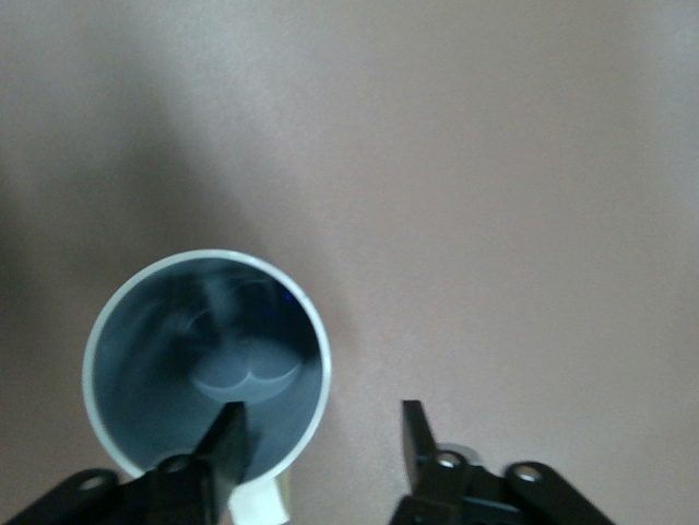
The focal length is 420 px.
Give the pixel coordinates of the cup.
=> x=204, y=366
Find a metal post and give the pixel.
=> I don't see the metal post anywhere in the frame.
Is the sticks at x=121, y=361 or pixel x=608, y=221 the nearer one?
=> This photo doesn't show any sticks.
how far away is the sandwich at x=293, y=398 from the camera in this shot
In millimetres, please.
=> I can't answer that: there isn't a sandwich in the photo.
